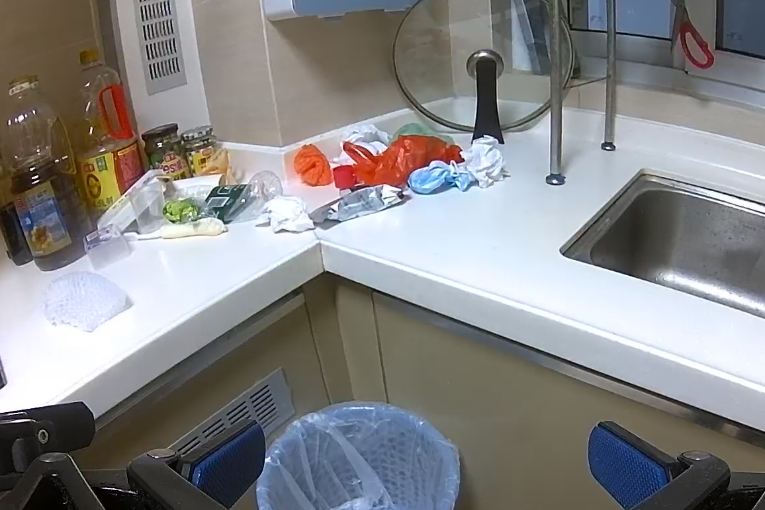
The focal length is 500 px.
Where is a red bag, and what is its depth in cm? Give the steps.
Pixel: (407, 154)
Opposite edges: (354, 166), (461, 153)
Apparent span = sqrt((461 - 354)^2 + (166 - 153)^2) = 108 px
Real span ≈ 14.7 cm
Depth = focal length * real span / apparent span = 500 * 14.7 / 108 = 68.1 cm
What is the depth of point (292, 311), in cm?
57.3
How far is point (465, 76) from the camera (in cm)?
96.9
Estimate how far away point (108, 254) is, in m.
0.56
